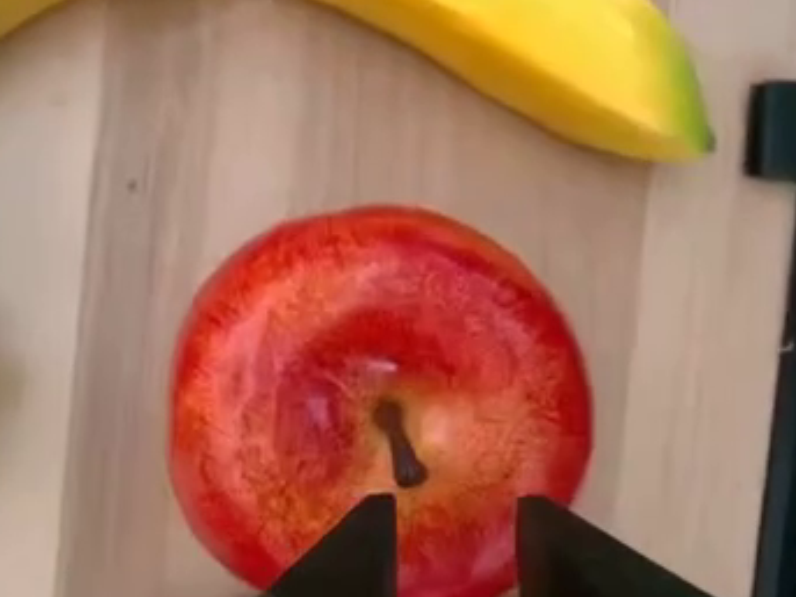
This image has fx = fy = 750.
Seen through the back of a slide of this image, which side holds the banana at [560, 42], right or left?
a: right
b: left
b
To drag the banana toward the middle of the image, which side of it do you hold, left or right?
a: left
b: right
a
